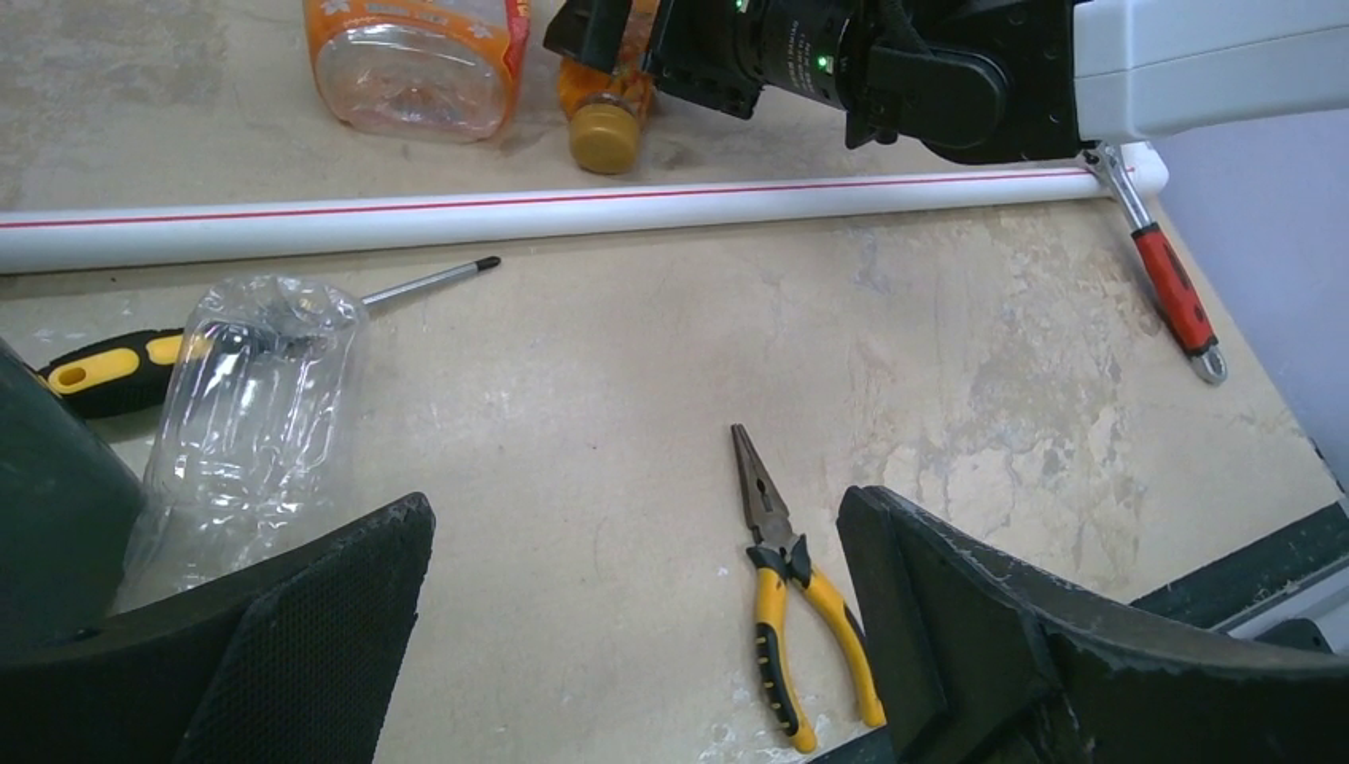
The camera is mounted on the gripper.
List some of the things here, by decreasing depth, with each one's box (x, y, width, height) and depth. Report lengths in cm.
yellow needle-nose pliers: [732, 425, 152, 328]; 35.1 cm
white plastic pipe: [0, 143, 1168, 131]; 29.2 cm
yellow black screwdriver: [37, 256, 464, 163]; 27.3 cm

